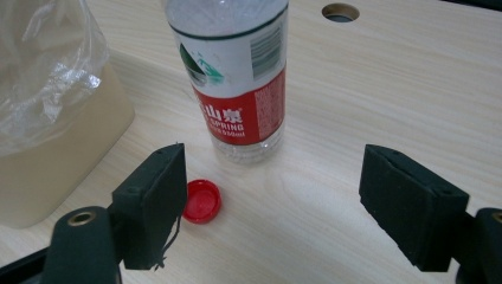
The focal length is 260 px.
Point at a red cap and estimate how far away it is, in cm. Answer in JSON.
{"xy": [203, 206], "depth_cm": 19.6}
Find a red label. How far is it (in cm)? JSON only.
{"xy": [244, 117], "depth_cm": 16.2}
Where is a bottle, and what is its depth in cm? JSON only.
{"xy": [231, 32], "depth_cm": 11.4}
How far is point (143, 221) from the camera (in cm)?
6.6
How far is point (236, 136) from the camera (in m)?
0.179
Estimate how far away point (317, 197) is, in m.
0.199
